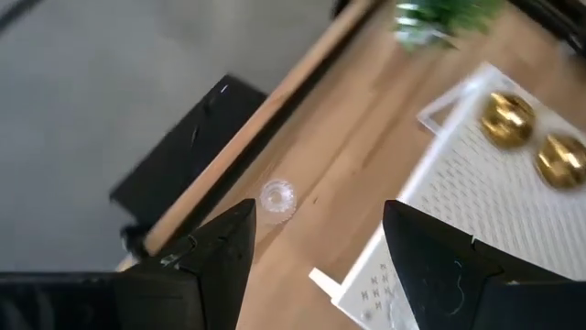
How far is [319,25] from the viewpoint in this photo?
56.47 inches

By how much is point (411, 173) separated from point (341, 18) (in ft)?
0.923

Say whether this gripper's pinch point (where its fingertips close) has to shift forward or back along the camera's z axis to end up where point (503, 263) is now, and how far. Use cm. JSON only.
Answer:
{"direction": "back", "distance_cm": 4.7}

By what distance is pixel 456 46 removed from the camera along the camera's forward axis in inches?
20.62

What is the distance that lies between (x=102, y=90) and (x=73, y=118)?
0.161 m

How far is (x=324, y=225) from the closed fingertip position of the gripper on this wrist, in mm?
336

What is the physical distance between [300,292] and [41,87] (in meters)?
1.417

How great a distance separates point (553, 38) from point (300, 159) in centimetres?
54.3

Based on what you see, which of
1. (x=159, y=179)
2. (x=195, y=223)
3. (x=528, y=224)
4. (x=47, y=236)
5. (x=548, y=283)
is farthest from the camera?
(x=47, y=236)

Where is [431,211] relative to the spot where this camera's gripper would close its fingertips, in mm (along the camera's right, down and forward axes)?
(128, 25, 190)

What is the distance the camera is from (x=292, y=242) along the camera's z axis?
427 millimetres

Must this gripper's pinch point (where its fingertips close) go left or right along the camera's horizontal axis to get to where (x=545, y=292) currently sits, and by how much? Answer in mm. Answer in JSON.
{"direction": "right", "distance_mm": 29}

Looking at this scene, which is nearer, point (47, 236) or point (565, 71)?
point (565, 71)

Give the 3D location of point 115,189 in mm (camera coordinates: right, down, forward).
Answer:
(-442, 52, 725)

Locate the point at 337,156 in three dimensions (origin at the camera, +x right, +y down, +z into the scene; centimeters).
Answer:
(6.5, -1.8, 45.9)

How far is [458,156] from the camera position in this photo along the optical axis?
315 millimetres

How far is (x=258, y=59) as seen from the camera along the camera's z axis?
136.4 cm

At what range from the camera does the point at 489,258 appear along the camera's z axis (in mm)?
64

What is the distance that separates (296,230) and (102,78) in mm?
1254

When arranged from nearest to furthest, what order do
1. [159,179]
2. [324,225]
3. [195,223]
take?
[195,223] → [324,225] → [159,179]

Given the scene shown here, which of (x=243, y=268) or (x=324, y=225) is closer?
(x=243, y=268)

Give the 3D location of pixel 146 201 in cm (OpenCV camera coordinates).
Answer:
(-37.0, 8.2, 73.2)

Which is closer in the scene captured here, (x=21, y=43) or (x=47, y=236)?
(x=47, y=236)

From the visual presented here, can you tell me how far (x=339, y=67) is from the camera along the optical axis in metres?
0.487

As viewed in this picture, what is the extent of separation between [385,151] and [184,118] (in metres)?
0.546

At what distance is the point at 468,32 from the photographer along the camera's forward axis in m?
0.533

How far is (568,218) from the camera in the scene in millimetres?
320
